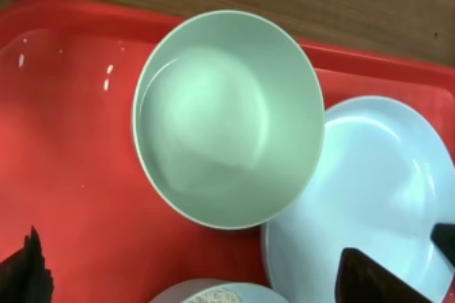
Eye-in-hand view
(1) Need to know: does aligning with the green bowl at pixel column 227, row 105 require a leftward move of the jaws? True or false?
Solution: False.
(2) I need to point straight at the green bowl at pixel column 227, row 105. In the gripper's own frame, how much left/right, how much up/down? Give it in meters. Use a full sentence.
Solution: It's 0.023 meters to the right and 0.050 meters down in the gripper's frame.
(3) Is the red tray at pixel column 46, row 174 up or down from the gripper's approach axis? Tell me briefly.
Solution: Shift down.
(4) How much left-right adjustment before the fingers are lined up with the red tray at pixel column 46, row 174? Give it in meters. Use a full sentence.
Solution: In the left-right direction, the red tray at pixel column 46, row 174 is displaced from the claw by 0.082 meters to the left.
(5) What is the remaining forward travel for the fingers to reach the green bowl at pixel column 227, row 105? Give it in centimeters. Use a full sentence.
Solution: To be level with the green bowl at pixel column 227, row 105, the gripper must still advance 19.5 centimeters.
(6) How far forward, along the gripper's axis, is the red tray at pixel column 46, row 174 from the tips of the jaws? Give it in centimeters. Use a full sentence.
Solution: The axial distance from the jaws to the red tray at pixel column 46, row 174 is 13.6 centimeters.
